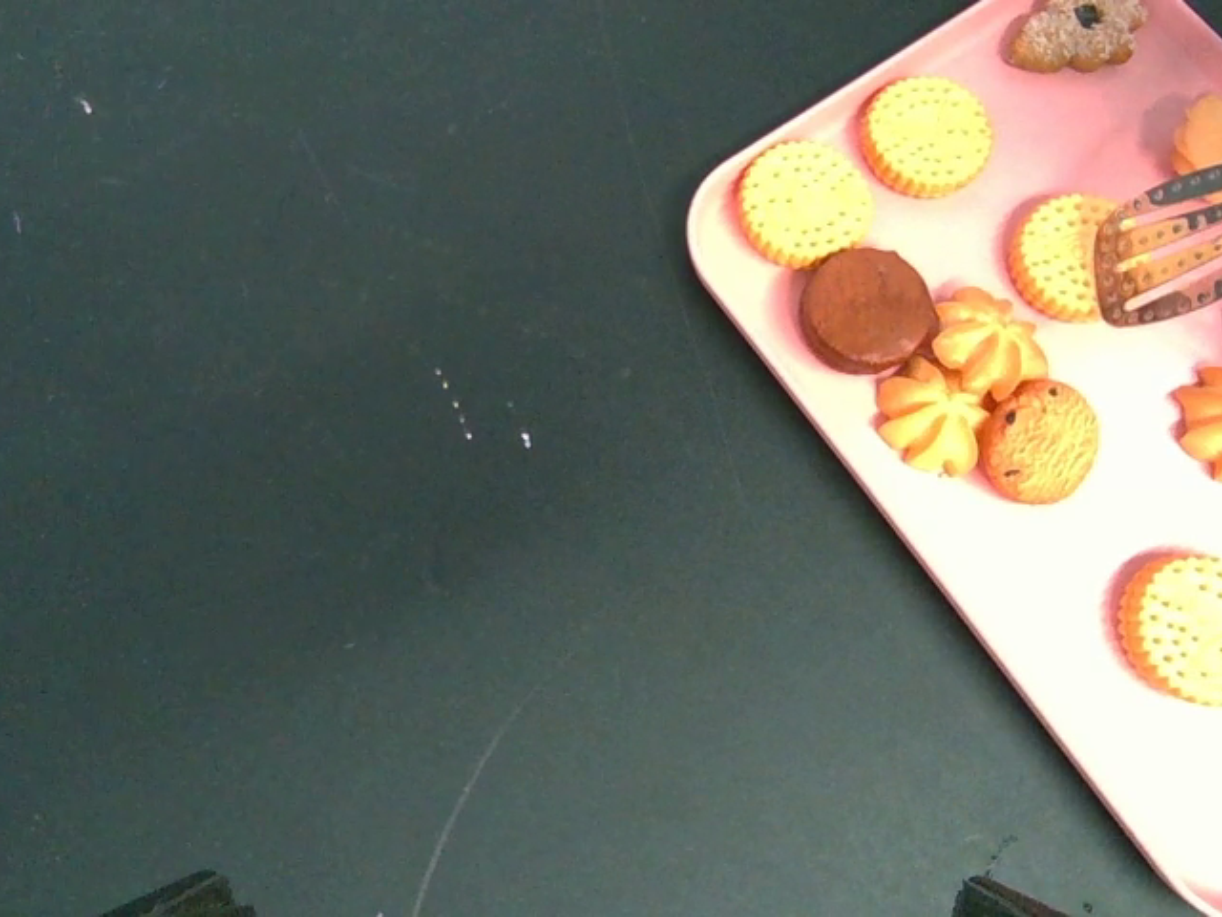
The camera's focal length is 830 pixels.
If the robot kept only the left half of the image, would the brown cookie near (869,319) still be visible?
no
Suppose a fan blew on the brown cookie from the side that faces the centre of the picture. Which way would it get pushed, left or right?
right
